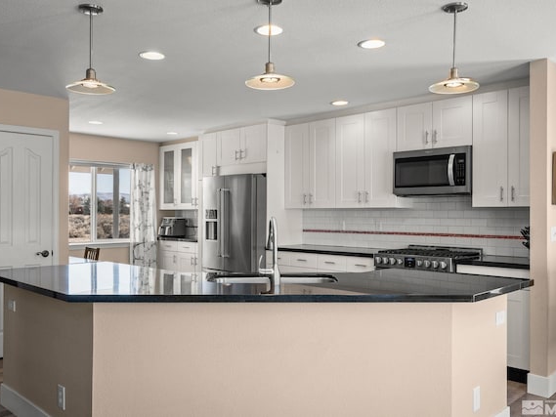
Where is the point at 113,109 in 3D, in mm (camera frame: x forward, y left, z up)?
(5482, 1714, 1030)

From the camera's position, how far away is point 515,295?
407 cm

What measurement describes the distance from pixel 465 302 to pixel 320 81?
248 cm

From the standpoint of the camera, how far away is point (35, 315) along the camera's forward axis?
3.10 meters

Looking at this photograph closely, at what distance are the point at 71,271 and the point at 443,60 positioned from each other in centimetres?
286

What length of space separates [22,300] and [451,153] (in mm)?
3542

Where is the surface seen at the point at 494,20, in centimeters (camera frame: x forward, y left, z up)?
(298, -121, 106)

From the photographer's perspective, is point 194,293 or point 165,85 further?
point 165,85

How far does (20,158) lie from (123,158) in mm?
2826

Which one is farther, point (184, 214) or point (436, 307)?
point (184, 214)

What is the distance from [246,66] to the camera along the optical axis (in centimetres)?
389

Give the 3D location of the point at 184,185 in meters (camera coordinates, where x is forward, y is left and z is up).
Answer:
(7.52, 1.34, 0.34)

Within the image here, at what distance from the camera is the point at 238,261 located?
607 centimetres

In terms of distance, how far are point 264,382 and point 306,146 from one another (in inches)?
147

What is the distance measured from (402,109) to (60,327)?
3592mm

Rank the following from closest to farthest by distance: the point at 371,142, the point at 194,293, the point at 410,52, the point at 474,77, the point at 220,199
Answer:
the point at 194,293
the point at 410,52
the point at 474,77
the point at 371,142
the point at 220,199

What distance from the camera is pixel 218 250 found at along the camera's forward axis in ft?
20.7

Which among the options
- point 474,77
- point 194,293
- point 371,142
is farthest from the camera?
point 371,142

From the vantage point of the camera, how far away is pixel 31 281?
2759 millimetres

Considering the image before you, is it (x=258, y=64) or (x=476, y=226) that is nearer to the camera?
(x=258, y=64)

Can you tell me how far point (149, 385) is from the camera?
2.52 meters

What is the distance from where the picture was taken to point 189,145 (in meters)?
7.43

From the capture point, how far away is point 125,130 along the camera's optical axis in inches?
267
